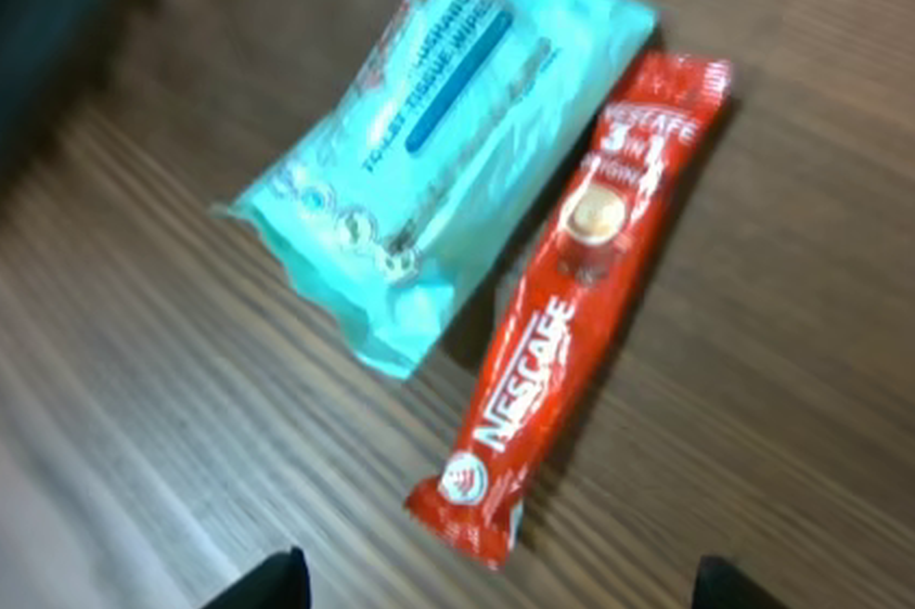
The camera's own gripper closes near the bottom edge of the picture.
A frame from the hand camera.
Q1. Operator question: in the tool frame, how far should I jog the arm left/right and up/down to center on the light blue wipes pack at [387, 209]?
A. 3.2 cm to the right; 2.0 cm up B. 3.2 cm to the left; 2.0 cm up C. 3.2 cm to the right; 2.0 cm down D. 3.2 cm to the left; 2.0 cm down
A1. B

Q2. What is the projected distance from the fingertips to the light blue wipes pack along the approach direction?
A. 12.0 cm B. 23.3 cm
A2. A

